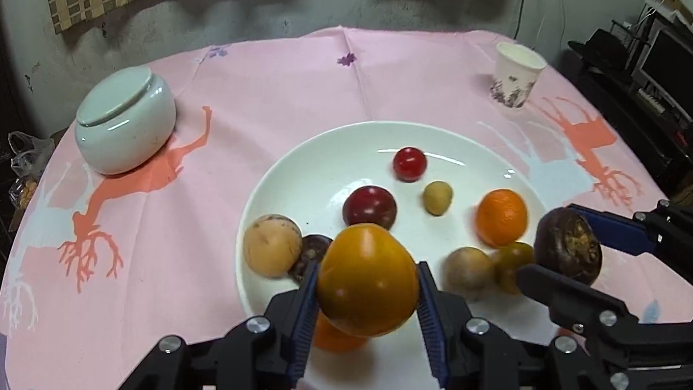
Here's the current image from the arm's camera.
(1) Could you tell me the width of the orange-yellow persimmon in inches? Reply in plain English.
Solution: I'd estimate 1.5 inches.
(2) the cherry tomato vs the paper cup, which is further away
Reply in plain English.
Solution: It's the paper cup.
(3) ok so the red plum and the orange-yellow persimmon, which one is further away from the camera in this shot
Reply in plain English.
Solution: It would be the red plum.
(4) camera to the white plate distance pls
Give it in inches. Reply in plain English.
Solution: It's 9.8 inches away.
